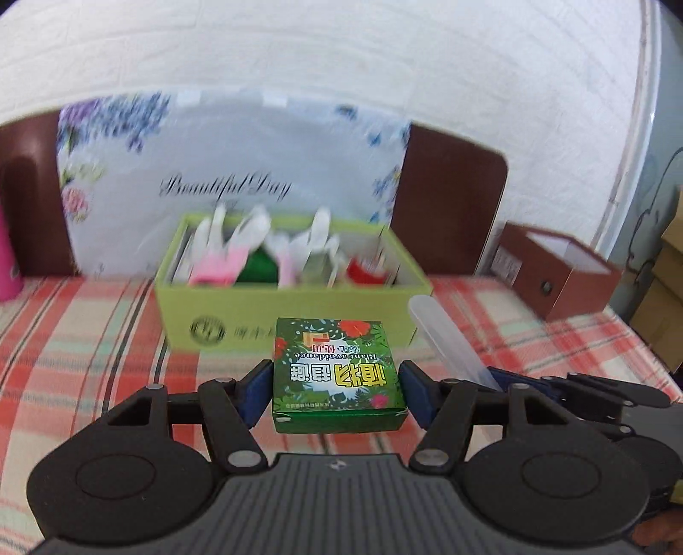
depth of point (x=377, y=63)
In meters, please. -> ~0.346 meters
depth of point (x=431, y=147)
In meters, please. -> ~0.414 meters
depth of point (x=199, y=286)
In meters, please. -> ~0.263 meters
